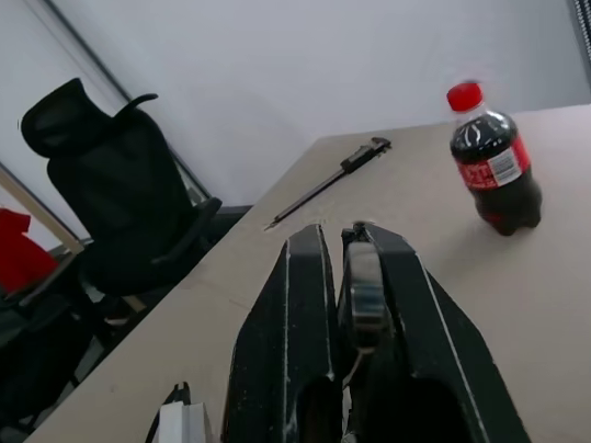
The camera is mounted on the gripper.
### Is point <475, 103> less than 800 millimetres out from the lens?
Yes

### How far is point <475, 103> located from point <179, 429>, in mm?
323 millimetres

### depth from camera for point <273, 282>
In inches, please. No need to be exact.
3 inches

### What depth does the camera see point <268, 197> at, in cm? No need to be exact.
81 centimetres

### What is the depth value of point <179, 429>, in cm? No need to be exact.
25 centimetres

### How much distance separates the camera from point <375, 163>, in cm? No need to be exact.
67 centimetres

